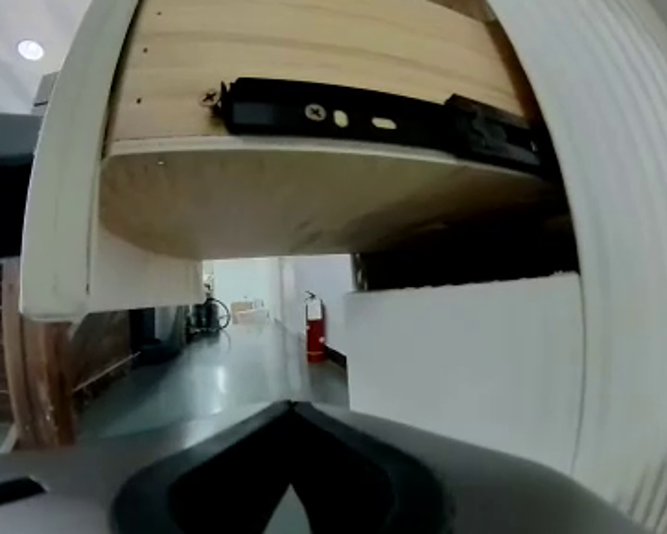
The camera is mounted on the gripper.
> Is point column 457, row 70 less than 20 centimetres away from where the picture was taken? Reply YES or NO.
YES.
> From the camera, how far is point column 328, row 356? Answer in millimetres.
Close to 1953 millimetres.
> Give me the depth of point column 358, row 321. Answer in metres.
Maybe 0.219 metres.
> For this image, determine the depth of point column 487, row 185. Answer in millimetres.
122 millimetres.
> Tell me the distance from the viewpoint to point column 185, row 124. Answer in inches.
The depth is 2.8 inches.
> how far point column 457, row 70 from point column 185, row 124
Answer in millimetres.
Straight line: 126 millimetres.
